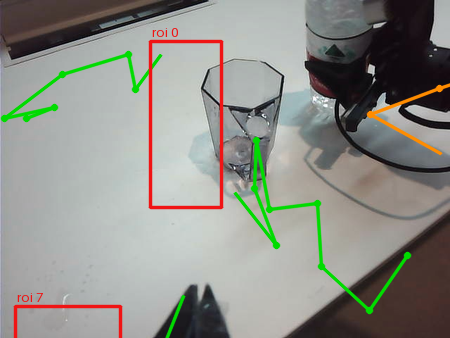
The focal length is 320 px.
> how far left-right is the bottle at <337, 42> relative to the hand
112 mm to the right
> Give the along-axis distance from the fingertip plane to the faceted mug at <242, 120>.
Approx. 205 mm
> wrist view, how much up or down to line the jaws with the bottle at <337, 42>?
35 mm up
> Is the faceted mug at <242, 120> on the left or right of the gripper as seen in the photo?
Right
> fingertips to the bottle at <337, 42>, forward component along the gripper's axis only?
Approx. 277 mm
